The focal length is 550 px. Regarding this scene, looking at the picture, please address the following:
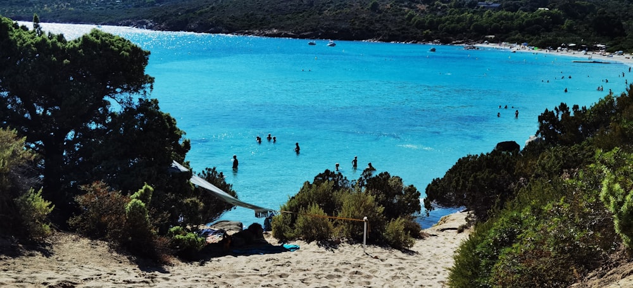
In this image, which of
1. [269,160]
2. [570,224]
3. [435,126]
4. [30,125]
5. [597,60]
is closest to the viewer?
[570,224]

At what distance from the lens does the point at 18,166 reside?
405 inches

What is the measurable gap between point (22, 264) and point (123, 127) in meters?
5.51

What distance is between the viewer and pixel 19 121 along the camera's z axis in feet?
42.3

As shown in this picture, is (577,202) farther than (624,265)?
Yes

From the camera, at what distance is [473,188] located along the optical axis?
1479 cm

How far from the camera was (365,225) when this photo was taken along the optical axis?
1201 cm

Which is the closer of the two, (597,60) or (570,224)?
(570,224)

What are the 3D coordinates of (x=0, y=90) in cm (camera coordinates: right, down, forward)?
(-751, -127, 1300)

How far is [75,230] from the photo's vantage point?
423 inches

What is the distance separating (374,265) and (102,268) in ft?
16.9

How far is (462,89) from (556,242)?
50450 mm

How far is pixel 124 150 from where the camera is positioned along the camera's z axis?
12.7m

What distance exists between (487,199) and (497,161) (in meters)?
1.31

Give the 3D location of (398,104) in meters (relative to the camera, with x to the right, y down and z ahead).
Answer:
(7.02, -3.41, 46.72)

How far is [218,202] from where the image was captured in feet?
52.5

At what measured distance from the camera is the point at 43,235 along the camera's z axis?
931 centimetres

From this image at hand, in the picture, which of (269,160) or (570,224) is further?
(269,160)

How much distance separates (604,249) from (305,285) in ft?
15.3

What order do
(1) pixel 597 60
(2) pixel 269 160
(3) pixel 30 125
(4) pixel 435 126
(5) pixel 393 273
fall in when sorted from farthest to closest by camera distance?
(1) pixel 597 60 → (4) pixel 435 126 → (2) pixel 269 160 → (3) pixel 30 125 → (5) pixel 393 273

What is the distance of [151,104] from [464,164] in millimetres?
9124

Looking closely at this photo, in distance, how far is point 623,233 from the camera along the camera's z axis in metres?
6.38

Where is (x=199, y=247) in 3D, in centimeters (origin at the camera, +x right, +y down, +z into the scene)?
(-242, 214, 1132)
